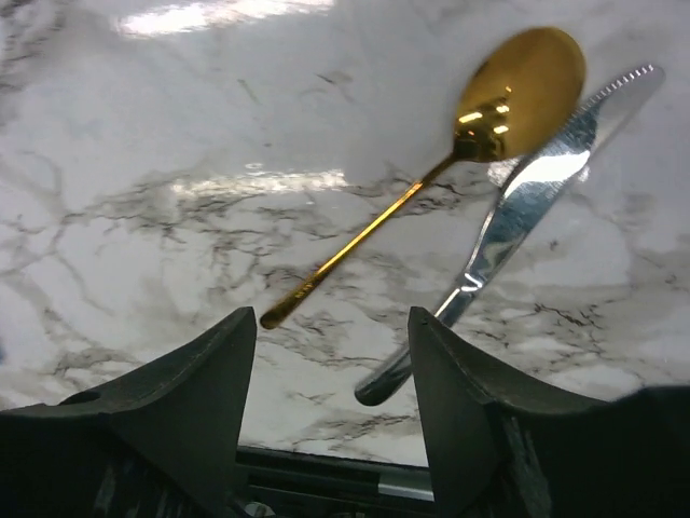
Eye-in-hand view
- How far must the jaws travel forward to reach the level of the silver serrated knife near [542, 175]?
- approx. 6.2 centimetres
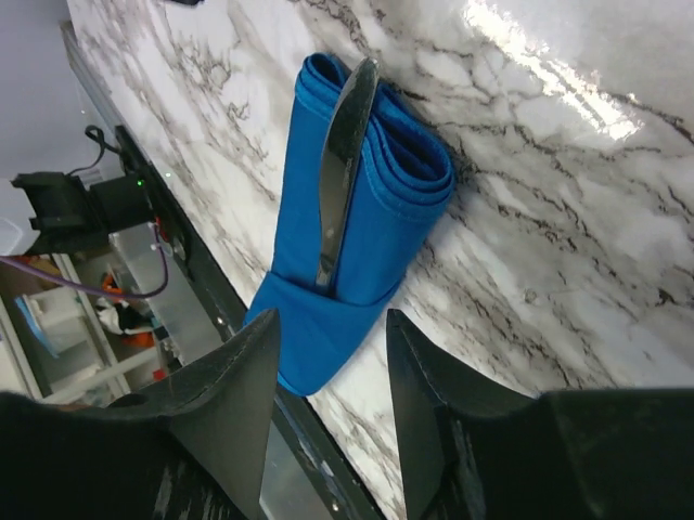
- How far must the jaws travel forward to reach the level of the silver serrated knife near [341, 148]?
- approx. 7.3 centimetres
